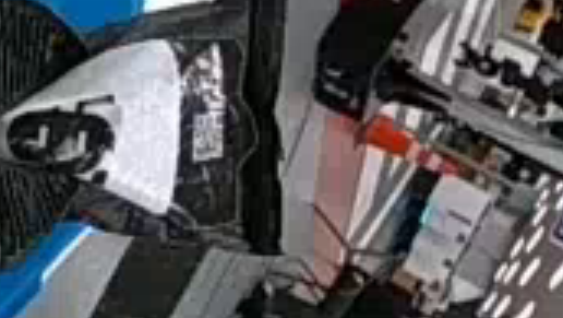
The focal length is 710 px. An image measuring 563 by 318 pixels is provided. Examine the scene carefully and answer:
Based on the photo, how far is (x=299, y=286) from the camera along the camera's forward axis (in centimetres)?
526.3

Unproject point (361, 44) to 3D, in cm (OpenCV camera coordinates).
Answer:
(37.6, -53.7, 330.6)

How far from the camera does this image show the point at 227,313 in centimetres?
462.2

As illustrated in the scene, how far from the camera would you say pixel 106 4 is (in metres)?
0.504

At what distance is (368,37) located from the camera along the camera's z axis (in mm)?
3310

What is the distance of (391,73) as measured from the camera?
3356mm

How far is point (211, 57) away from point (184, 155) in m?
0.038

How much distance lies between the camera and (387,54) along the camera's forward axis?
10.685ft

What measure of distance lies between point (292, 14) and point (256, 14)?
282.6 centimetres

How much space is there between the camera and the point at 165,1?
66.6 centimetres

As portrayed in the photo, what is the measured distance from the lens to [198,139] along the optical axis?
255 millimetres

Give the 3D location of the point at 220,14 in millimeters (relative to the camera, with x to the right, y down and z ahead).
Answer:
(-23, -55, 269)

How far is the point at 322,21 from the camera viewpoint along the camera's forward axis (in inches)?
133.61

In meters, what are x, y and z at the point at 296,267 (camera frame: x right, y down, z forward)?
(0.117, 0.838, 5.507)
